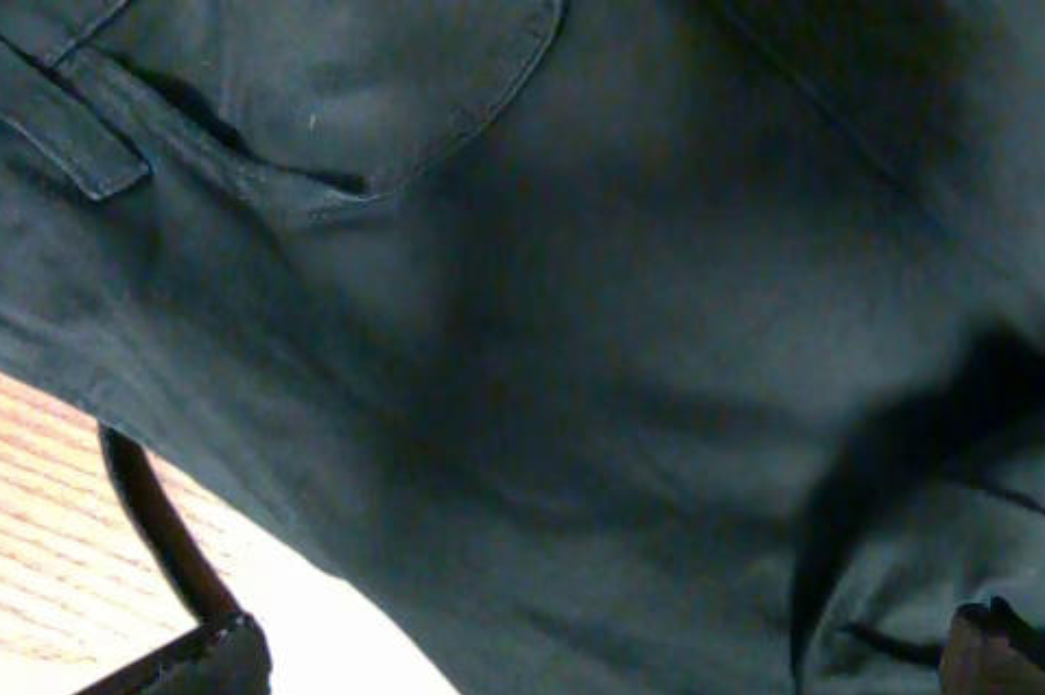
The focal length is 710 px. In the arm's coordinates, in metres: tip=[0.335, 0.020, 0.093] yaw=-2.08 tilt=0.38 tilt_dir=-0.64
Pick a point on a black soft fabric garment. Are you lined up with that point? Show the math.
Black soft fabric garment: pixel (696, 324)
Spot straight below the gripper: (566, 486)
Offset right in the image ~ 0.035 m
Offset up in the image ~ 0.046 m
Image right, in the arm's axes = (cos(yaw), sin(yaw)) = (cos(-2.08), sin(-2.08)) = (-0.487, -0.873)
Image up, in the arm's axes = (-sin(yaw), cos(yaw)) = (0.873, -0.487)
Move = offset right * image right + offset up * image up = 0.035 * (-0.487, -0.873) + 0.046 * (0.873, -0.487) = (0.023, -0.053) m
Goal = tip + move = (0.335, 0.020) + (0.023, -0.053) = (0.358, -0.033) m
Distance to move = sqrt(0.023**2 + (-0.053)**2) = 0.058 m
Lined up (within 0.02 m)? 0.058 >= 0.02, so no
